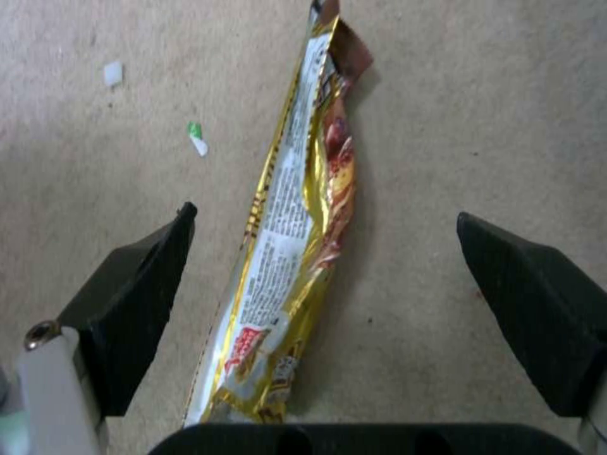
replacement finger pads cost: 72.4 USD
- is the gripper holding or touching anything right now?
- nothing, the fingers are open
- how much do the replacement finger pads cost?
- The replacement finger pads cost 72.4 USD.
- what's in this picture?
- A crumpled gold snack wrapper lies on a grayish-brown surface between two black gripper fingers, with a few small scraps nearby.
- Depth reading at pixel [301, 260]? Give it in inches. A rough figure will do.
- about 7 in
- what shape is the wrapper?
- long and narrow
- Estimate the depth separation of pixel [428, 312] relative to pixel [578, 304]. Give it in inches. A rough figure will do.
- about 3 in
